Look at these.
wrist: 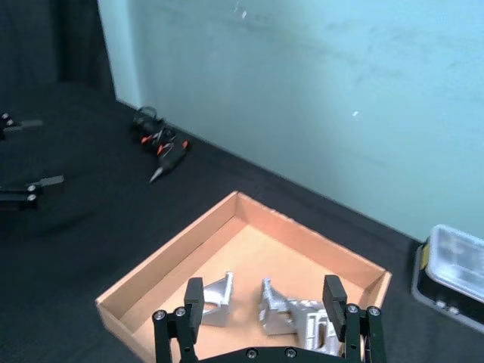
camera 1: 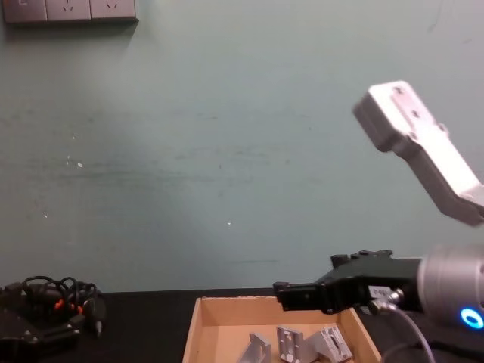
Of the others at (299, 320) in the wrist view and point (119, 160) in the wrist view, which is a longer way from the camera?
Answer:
point (119, 160) in the wrist view
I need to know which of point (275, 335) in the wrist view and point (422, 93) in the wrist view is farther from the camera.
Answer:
point (422, 93) in the wrist view
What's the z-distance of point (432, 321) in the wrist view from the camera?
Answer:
31cm
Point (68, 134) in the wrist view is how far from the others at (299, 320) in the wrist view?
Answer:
48cm
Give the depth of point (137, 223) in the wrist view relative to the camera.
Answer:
37cm
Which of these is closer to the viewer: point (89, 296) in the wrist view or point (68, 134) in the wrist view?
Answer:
point (89, 296) in the wrist view
